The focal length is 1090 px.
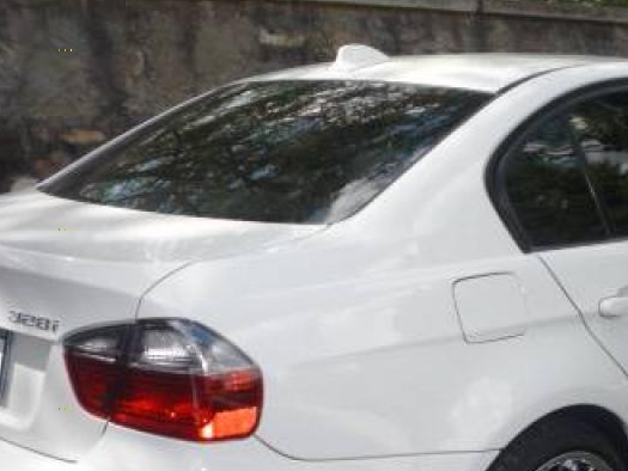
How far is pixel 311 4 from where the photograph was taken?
21.2ft

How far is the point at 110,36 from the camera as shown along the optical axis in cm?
574

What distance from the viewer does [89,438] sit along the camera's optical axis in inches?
86.8

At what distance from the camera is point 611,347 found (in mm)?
2601

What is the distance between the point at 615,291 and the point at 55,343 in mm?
1329

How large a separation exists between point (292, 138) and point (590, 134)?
31.6 inches

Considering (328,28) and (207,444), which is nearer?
(207,444)

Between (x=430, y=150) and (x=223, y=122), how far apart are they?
795 millimetres

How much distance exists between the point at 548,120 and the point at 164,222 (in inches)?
40.4

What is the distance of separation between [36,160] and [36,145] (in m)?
0.08

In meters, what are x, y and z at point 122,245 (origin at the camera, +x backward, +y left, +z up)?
(-2.37, 0.40, -0.02)

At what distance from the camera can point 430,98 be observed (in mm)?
2904

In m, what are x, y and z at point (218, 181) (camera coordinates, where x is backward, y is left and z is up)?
(-2.78, 0.24, 0.14)

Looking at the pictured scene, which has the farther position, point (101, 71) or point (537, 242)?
point (101, 71)

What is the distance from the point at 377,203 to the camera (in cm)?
244

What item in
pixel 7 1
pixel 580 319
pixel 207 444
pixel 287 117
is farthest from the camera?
pixel 7 1

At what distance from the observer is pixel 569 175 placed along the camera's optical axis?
2783mm

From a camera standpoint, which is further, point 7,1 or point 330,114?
point 7,1

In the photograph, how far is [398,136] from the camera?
2.72m

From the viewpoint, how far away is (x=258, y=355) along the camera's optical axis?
6.93ft

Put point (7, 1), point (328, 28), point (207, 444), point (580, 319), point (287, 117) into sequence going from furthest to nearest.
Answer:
point (328, 28), point (7, 1), point (287, 117), point (580, 319), point (207, 444)

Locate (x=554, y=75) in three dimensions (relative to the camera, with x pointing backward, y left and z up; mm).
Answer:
(-2934, -655, 437)

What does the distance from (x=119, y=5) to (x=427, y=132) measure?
11.3ft
